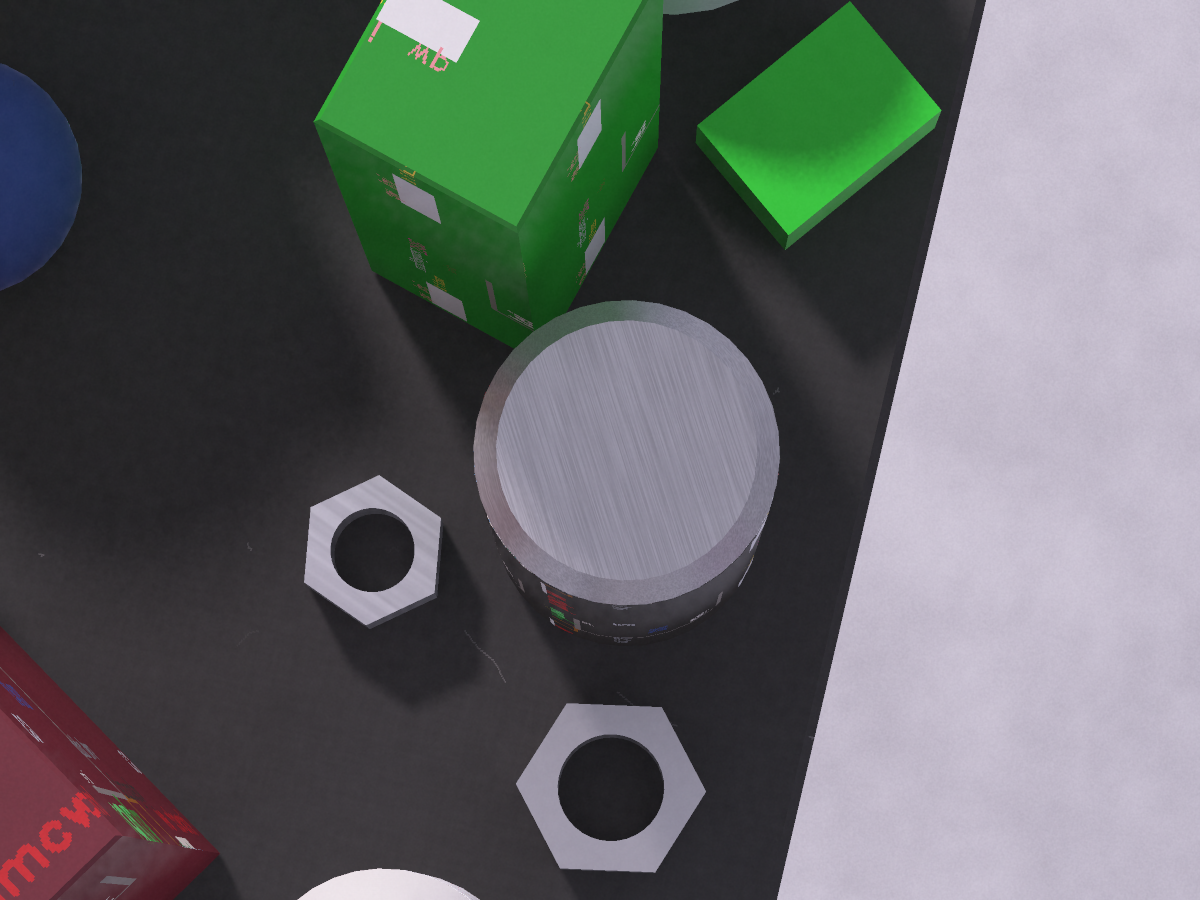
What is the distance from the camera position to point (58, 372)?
3.282ft

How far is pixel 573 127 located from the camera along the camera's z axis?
2.675 feet

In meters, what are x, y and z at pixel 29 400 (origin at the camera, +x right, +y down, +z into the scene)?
(-0.114, -0.010, 1.000)

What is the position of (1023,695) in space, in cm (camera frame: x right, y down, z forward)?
(13.6, 7.9, 161.4)

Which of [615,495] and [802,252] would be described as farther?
[802,252]

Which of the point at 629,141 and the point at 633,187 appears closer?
the point at 629,141

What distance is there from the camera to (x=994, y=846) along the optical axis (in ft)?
5.280

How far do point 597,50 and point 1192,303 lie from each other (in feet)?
2.730

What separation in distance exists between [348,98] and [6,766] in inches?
4.78

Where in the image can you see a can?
(626, 470)

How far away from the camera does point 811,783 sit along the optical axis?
5.287ft

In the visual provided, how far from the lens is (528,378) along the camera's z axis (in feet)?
2.837

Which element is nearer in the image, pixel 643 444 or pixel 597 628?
pixel 643 444

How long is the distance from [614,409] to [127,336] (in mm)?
168

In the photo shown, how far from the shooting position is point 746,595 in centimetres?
99.5

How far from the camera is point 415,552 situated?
0.983 metres

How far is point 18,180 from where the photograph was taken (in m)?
0.961

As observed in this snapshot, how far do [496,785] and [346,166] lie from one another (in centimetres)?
18.2
